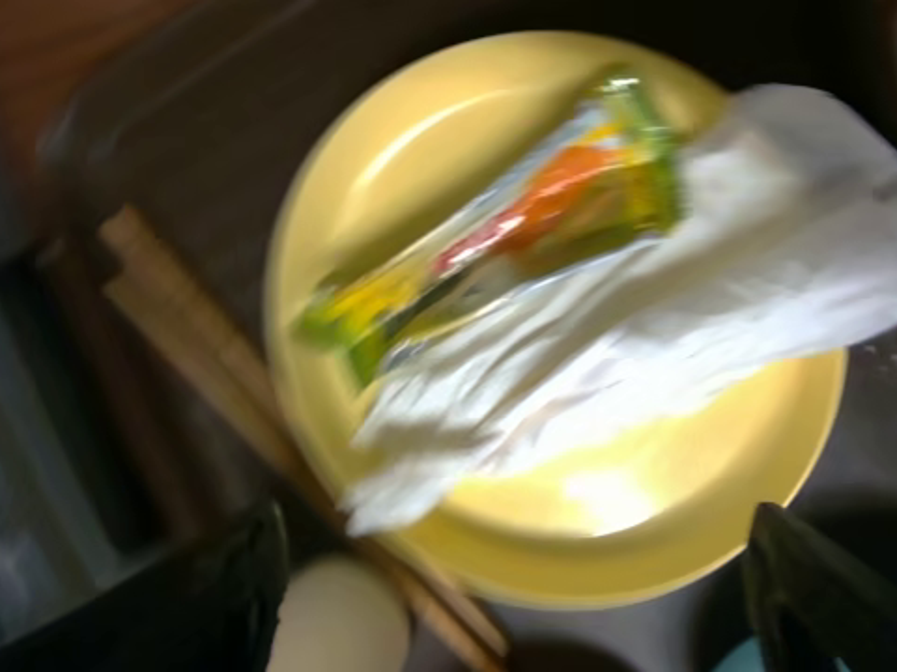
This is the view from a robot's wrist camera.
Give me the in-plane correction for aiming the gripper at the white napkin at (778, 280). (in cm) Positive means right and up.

6.9, 1.9

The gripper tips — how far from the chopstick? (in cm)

23.1

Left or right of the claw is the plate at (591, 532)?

right

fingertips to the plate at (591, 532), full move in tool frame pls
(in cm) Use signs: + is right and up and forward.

3.0, -8.8, 10.0

